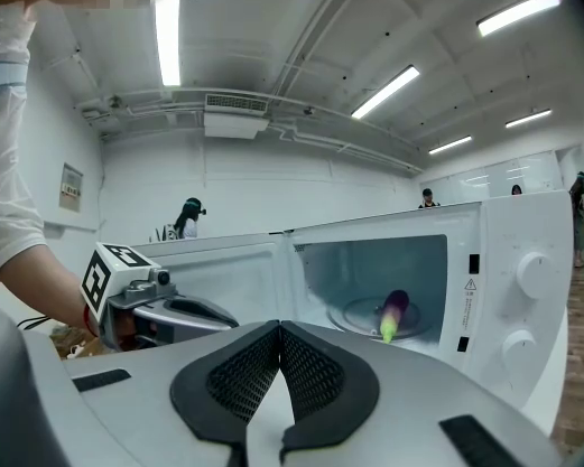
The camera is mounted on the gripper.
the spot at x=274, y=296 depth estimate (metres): 0.35
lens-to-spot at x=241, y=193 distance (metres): 2.68
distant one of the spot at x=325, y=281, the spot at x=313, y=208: spot at x=313, y=208
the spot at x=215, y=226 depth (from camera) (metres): 2.47
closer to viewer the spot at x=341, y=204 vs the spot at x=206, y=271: spot at x=206, y=271
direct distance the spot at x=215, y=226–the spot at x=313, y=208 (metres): 1.82
